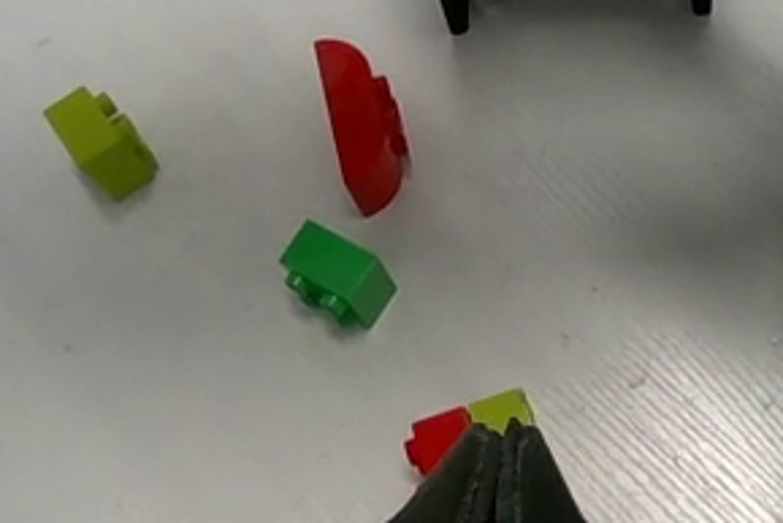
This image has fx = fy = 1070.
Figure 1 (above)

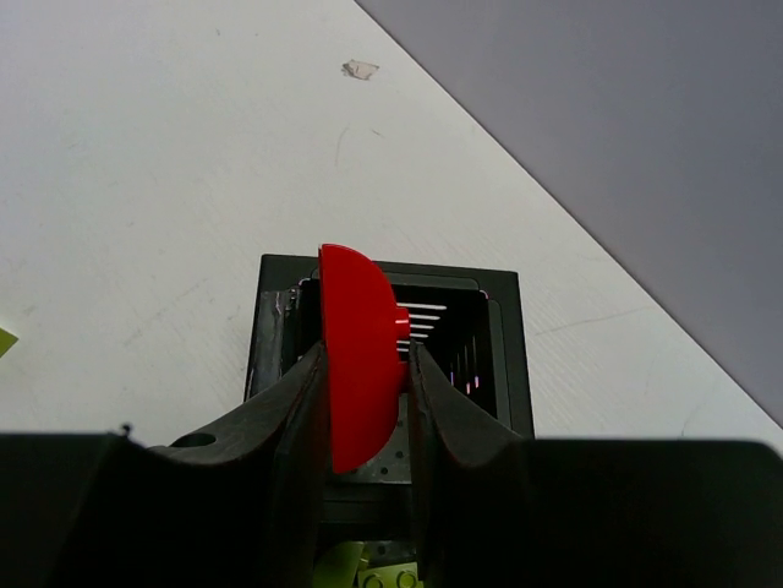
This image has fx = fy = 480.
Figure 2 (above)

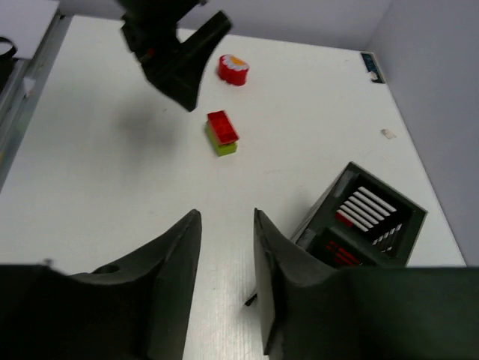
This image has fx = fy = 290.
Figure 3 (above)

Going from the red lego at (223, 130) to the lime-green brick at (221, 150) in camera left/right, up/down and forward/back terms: 3 mm to the left, 30 mm down and 9 mm forward.
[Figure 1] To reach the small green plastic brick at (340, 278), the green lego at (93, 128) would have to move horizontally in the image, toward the right.
